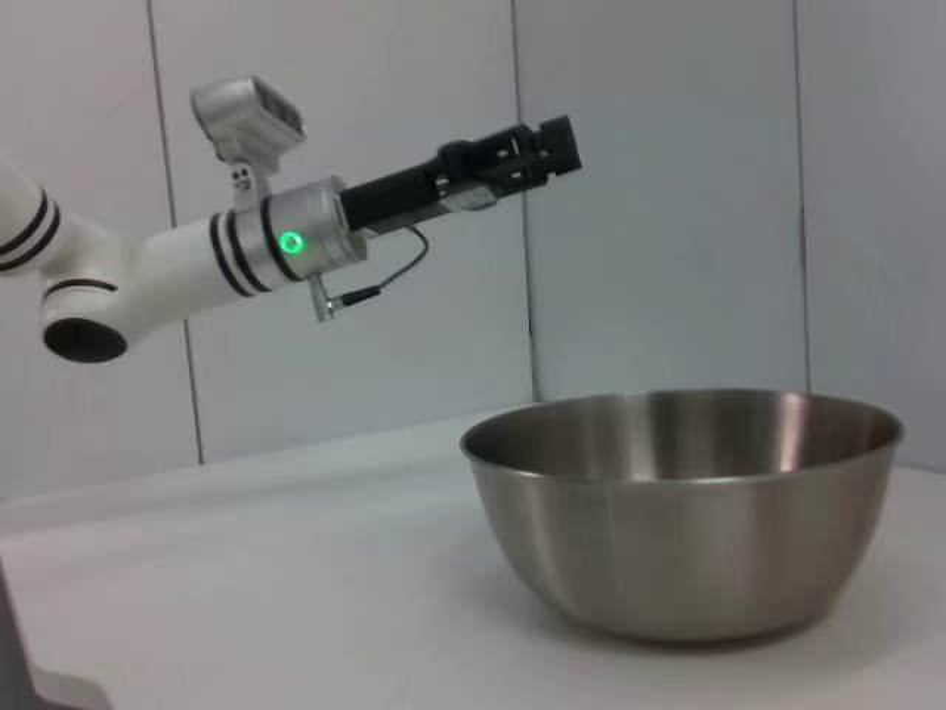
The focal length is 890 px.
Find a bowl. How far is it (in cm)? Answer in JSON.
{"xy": [707, 514], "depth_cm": 36.5}
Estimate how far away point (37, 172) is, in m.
0.798
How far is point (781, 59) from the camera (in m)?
0.721
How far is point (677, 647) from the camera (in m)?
0.418
